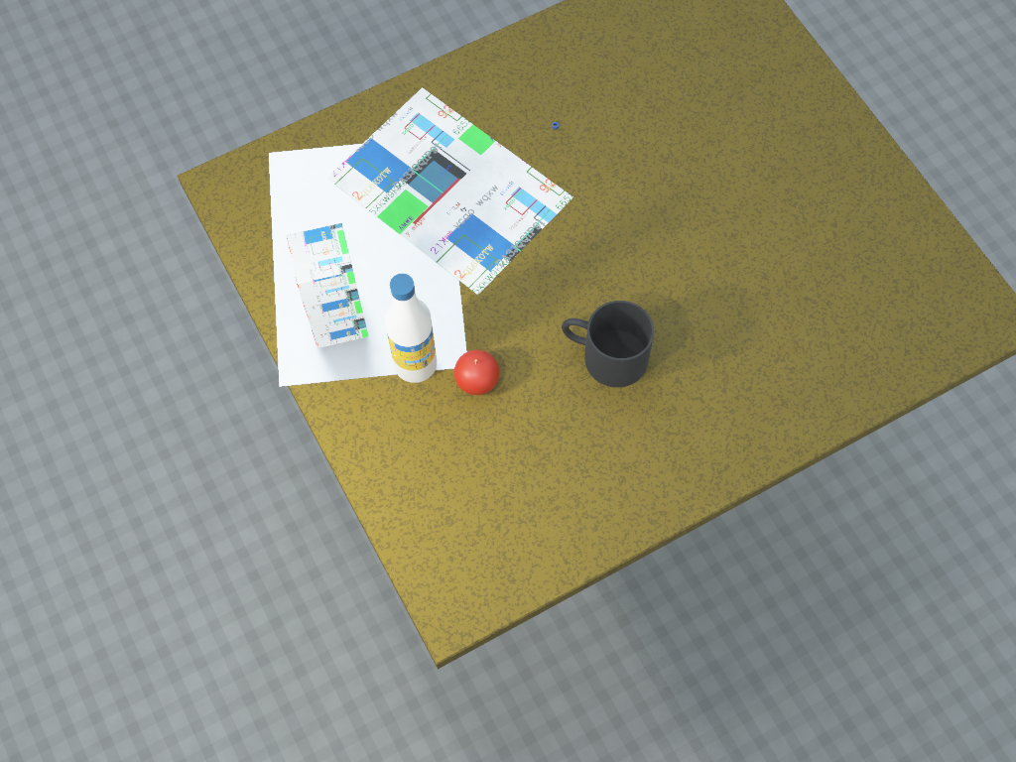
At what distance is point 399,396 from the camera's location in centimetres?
189.2

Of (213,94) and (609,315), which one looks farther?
(213,94)

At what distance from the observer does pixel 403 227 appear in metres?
1.999

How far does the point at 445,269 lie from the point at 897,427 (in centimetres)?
109.1

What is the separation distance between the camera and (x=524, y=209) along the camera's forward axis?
200.9cm

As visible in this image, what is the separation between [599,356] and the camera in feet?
5.992

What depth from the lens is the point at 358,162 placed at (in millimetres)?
2045

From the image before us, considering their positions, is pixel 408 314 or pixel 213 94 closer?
pixel 408 314

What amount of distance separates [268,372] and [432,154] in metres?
0.804

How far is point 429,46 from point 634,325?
133.6 cm

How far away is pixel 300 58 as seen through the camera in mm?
3001

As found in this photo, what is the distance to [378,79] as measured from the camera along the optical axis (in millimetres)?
2975

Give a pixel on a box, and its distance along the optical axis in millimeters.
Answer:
(327, 285), 1771 millimeters

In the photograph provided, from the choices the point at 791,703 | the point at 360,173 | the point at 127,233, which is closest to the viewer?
the point at 360,173

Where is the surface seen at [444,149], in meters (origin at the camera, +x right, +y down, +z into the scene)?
(-0.093, -0.343, 2.053)

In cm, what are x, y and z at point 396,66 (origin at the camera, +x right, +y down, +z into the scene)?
(-24.0, -67.7, 298.8)

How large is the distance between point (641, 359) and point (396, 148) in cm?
51.5

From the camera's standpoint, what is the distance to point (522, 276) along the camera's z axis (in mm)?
1966
